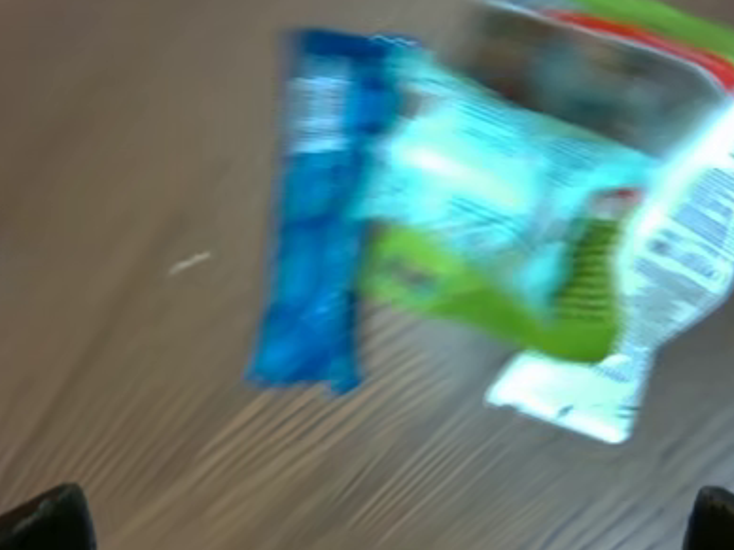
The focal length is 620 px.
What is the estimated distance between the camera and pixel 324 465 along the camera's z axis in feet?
1.200

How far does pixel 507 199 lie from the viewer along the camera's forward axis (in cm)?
25.7

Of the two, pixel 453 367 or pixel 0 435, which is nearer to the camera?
pixel 453 367

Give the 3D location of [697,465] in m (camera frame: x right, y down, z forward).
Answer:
(0.170, 0.099, 0.307)

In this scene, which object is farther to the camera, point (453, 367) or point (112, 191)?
point (112, 191)

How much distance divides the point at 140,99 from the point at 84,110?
42mm

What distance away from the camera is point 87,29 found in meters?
0.382

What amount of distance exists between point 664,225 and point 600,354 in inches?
2.52

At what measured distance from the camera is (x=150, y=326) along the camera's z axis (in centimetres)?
39.0

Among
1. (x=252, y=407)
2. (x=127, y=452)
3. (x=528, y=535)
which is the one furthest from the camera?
(x=127, y=452)

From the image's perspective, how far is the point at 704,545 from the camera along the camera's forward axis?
0.087 metres

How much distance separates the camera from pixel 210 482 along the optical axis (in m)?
0.389

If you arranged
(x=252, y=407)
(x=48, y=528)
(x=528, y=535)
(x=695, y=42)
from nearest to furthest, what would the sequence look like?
(x=48, y=528) < (x=695, y=42) < (x=528, y=535) < (x=252, y=407)

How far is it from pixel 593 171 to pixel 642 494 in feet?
0.601

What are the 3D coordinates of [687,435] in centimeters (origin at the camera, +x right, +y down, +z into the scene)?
(16.5, 8.3, 30.6)

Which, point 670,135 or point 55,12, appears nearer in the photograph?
point 670,135

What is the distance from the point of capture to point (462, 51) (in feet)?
1.050

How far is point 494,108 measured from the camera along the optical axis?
0.262 metres

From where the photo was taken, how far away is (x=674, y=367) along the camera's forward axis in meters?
0.305

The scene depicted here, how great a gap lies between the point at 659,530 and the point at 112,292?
0.350m

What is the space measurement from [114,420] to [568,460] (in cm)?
28.7

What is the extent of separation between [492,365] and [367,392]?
7.4 cm

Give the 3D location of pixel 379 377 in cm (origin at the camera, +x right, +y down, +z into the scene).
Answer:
(0.7, 5.9, 35.0)
